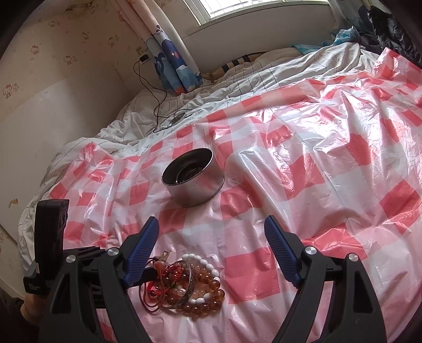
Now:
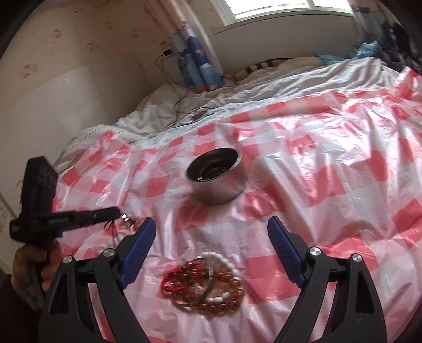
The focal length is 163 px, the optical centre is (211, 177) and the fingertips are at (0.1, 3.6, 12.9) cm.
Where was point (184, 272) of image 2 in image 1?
[167, 275]
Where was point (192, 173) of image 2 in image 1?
[169, 177]
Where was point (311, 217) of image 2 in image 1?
[288, 211]
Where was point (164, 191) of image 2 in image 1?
[145, 197]
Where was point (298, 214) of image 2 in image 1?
[274, 208]
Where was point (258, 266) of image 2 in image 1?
[236, 265]
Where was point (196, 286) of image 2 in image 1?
[179, 289]
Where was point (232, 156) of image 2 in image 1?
[207, 156]
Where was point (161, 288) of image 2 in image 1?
[147, 292]
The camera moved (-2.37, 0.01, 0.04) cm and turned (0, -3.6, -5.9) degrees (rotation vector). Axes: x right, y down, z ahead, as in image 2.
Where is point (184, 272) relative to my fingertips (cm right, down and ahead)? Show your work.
In image 1: (167, 275)
Lens distortion: too large to triangulate
Depth: about 17.1 cm
Right of the camera: about -3.4 cm
Down from the camera: about 11.5 cm
From the fingertips = (right, down, depth) - fingertips = (-3.4, 11.5, 17.1) - (0.1, 3.6, 12.9) = (-3.5, 7.9, 4.2) cm
Between the fingers? no
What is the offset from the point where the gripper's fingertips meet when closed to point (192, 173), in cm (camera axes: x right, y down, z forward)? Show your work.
In image 1: (169, 177)
Lens distortion: too large to triangulate
Depth: about 29.2 cm
Right of the camera: about -3.5 cm
Down from the camera: about -0.6 cm
From the fingertips = (right, down, depth) - fingertips = (-3.5, -0.6, 29.2) - (0.1, 3.6, 12.9) = (-3.6, -4.2, 16.3) cm
Between the fingers? no
